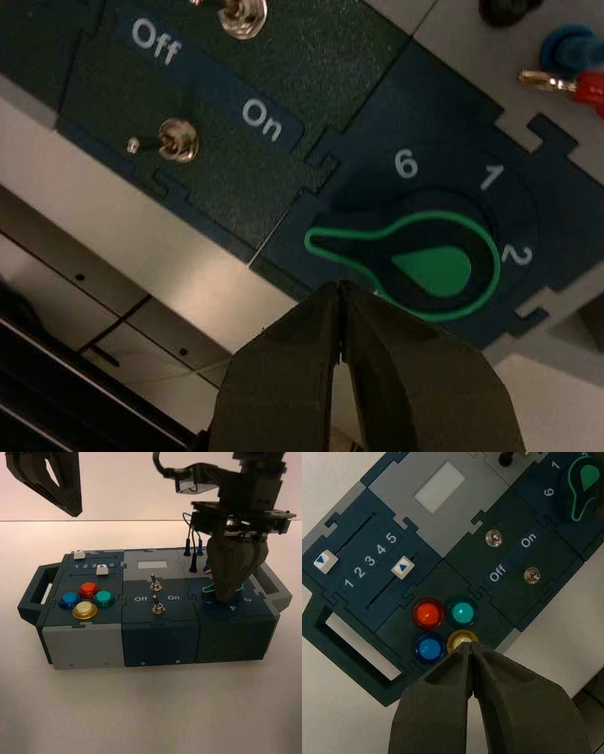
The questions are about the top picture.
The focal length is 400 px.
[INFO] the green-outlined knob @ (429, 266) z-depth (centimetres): 13.1
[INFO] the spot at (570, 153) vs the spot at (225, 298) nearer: spot at (570, 153)
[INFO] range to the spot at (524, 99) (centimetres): 12.0
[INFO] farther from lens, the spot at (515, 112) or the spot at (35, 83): spot at (35, 83)
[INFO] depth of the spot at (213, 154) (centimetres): 15.7
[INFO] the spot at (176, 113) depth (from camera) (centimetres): 15.3
